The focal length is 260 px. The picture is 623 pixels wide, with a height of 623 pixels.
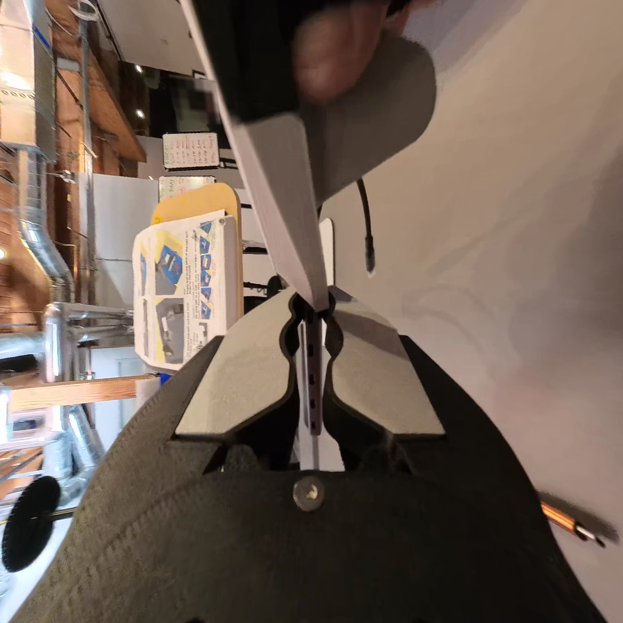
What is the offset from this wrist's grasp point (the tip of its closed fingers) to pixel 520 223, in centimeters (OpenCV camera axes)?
(12.2, -4.1, 1.0)

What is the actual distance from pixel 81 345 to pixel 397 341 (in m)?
4.718

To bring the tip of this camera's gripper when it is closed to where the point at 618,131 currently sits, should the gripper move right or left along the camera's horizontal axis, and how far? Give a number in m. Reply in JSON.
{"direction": "right", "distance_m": 0.133}

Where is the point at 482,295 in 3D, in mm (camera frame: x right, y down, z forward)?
(117, -11, 178)

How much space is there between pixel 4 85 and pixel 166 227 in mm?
3811

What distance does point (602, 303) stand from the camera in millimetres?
120

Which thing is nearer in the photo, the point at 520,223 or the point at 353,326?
the point at 353,326

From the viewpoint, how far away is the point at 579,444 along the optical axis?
130 mm

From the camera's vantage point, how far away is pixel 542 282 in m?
0.144

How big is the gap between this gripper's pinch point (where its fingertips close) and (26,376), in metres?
4.053

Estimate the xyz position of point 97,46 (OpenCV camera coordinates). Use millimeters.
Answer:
(-3987, -4935, 4863)

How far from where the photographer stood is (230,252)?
418 millimetres

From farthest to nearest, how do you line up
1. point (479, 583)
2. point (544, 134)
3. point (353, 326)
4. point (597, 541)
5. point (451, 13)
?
point (451, 13)
point (544, 134)
point (597, 541)
point (353, 326)
point (479, 583)

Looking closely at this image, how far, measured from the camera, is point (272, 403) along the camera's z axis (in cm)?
6.9

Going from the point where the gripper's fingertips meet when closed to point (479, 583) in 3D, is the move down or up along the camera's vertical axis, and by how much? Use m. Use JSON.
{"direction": "down", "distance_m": 0.051}

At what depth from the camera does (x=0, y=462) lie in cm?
271.5

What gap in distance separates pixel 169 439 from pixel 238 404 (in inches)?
0.68

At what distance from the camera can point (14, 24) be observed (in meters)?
2.497

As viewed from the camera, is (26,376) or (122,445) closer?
(122,445)

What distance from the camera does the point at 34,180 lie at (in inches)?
101.41

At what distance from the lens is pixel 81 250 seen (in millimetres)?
3725

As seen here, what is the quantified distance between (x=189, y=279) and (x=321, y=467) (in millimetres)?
459

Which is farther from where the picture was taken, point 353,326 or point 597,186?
point 597,186

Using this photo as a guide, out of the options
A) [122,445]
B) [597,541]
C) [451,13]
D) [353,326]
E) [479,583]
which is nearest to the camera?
[479,583]

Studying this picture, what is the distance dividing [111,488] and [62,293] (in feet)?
13.361

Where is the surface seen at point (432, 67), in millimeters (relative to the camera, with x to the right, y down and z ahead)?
(32, -64, 69)

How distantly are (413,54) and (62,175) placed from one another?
14.328 ft
